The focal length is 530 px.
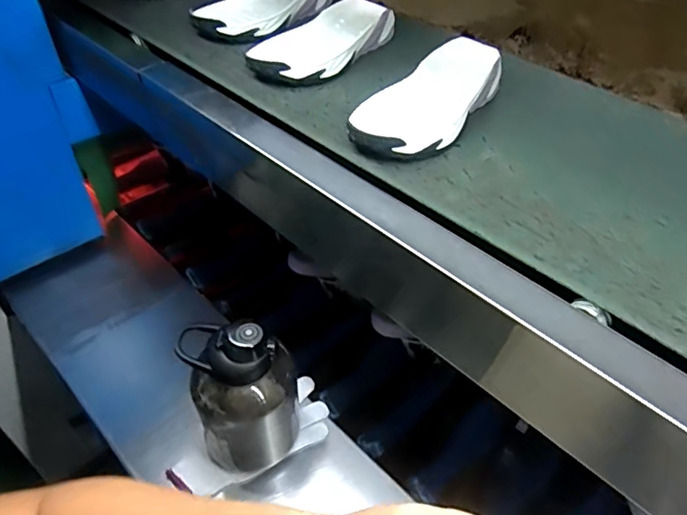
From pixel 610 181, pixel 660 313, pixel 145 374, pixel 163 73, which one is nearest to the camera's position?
pixel 660 313

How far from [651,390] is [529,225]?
14.9cm

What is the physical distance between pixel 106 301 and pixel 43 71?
12.44 inches

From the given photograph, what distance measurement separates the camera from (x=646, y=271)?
1.234 ft

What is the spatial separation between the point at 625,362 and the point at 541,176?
0.620 feet

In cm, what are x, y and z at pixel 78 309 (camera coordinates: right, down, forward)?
(-37.0, 7.2, 75.7)

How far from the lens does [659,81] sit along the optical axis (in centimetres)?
12.5

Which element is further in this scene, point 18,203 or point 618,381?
point 18,203

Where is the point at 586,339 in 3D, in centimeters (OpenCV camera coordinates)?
(16.0, 5.4, 33.9)

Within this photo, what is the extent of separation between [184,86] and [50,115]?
28.9 cm

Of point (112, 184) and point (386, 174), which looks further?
point (112, 184)

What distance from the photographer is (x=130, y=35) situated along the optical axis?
1.813 feet

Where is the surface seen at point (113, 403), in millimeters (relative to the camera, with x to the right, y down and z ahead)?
(-312, 198, 740)

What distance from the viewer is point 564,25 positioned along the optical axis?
0.135 meters

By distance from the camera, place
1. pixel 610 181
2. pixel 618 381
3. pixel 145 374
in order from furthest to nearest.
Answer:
pixel 145 374
pixel 610 181
pixel 618 381

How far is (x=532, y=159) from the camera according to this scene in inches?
18.50

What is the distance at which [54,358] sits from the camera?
71.3 centimetres

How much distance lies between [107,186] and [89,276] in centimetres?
15.4

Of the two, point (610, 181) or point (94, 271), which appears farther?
point (94, 271)

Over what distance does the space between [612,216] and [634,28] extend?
1.087 ft

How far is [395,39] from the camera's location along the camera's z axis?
60.7 centimetres

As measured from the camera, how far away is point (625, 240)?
1.311 feet

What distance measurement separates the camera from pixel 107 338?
735mm
